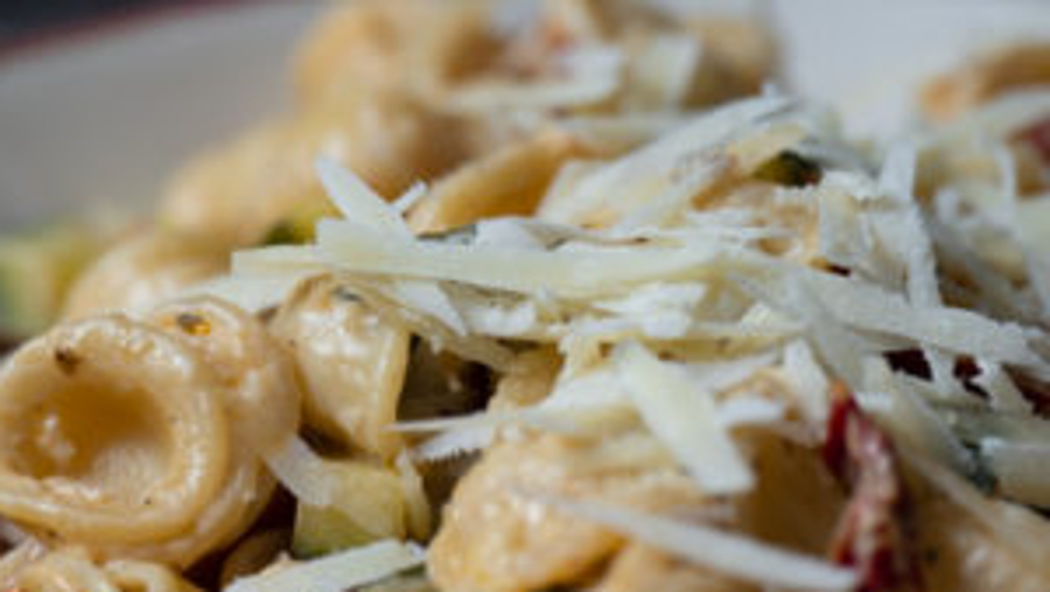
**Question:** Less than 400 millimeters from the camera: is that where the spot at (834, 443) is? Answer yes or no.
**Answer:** Yes.

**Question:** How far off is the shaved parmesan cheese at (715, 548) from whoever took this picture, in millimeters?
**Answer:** Roughly 271 millimeters.

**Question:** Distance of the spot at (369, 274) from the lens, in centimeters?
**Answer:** Around 30.4 centimeters.

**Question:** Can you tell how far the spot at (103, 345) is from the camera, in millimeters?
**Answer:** 307 millimeters, roughly.

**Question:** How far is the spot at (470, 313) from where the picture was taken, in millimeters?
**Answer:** That's 301 millimeters.

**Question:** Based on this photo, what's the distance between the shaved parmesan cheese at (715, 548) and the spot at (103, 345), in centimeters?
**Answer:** Roughly 5.9 centimeters in a straight line.

